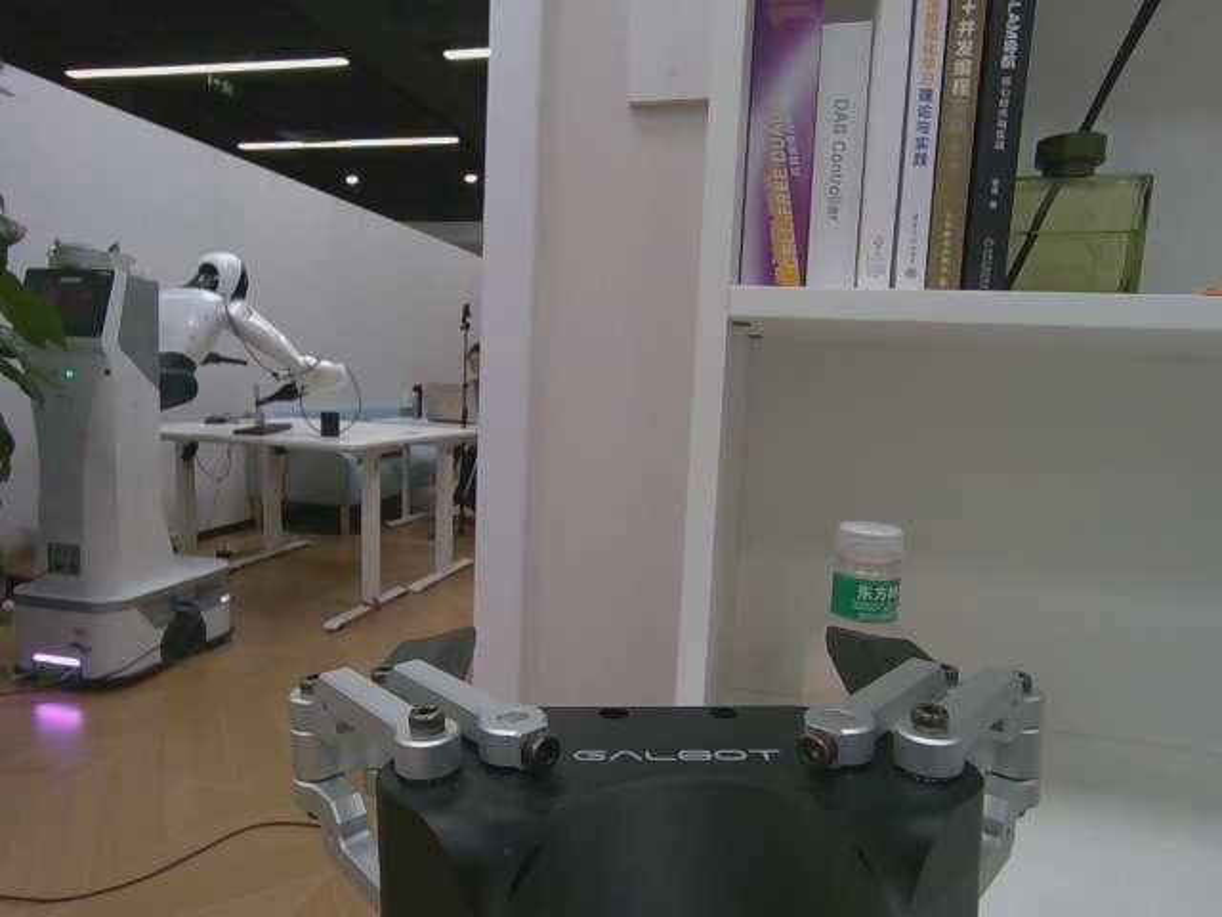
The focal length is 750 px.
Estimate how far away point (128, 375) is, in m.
2.314
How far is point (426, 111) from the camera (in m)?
6.121
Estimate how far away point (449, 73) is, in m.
6.028
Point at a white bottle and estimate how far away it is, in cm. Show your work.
Position in the image: (867, 562)
Edges: (830, 608), (898, 625)
Span in pixels = √((898 - 830)² + (625 - 608)²) = 70 px
Physical span ≈ 4.3 cm
Distance from the camera = focal length · physical span / span in pixels = 750 · 4.3 / 70 = 46.1 cm
